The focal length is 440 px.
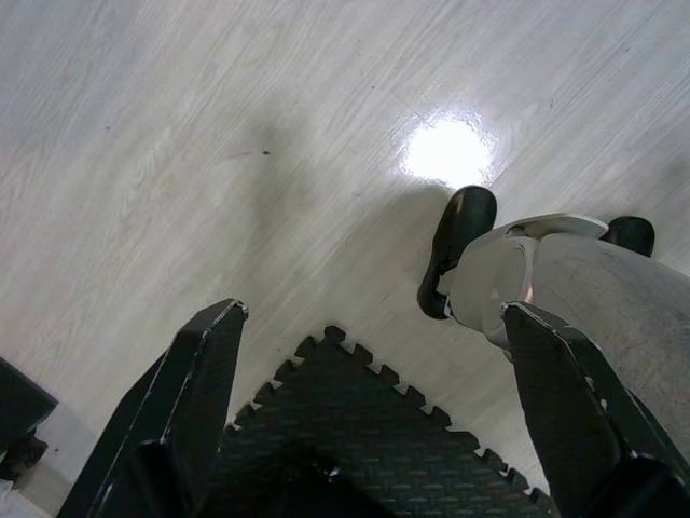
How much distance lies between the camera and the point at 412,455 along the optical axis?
0.711 metres

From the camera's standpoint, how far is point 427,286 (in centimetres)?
62.0

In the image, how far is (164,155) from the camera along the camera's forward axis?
2.061ft

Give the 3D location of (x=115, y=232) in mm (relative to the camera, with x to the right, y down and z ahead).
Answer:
(-352, -36, 667)

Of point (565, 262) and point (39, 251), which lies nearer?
point (565, 262)

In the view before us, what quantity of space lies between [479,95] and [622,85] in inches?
6.86

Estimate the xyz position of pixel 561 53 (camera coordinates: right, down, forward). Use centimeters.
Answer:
(26.7, -25.2, 54.3)

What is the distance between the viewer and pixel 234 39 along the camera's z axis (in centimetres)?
58.5

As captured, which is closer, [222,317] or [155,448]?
[155,448]

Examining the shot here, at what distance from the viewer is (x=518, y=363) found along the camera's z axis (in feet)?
0.357

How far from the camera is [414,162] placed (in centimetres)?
59.7

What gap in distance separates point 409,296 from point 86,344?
1.768ft

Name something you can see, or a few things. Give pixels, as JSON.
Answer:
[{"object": "black foam mat", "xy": [356, 432]}]

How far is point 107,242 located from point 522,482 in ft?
2.518

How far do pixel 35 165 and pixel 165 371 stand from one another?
73.5cm

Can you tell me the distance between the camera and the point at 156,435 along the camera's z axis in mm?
66

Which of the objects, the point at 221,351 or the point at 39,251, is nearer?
the point at 221,351

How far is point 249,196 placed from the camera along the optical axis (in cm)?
63.1
